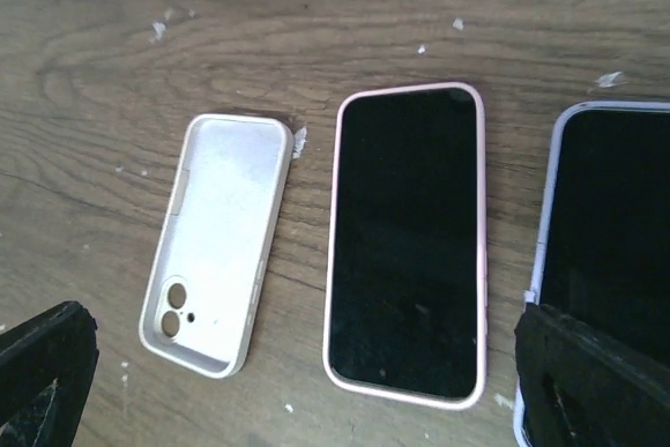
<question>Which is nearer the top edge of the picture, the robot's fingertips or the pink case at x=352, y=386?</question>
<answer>the robot's fingertips</answer>
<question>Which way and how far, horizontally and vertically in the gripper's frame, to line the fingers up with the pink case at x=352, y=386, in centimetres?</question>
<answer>2 centimetres right, then 11 centimetres down</answer>
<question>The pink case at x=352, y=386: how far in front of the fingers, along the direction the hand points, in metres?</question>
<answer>~0.08 metres</answer>
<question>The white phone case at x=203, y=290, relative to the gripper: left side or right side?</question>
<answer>left</answer>
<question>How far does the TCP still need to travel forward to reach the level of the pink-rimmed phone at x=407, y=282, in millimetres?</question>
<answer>~100 millimetres</answer>
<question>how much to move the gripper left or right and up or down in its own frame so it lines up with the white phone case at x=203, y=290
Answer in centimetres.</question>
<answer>6 centimetres left, then 11 centimetres down</answer>
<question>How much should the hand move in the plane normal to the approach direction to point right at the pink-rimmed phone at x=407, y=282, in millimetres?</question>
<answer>49 millimetres right, then 68 millimetres down</answer>
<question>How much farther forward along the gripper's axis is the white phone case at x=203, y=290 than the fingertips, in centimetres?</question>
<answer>~15 centimetres</answer>
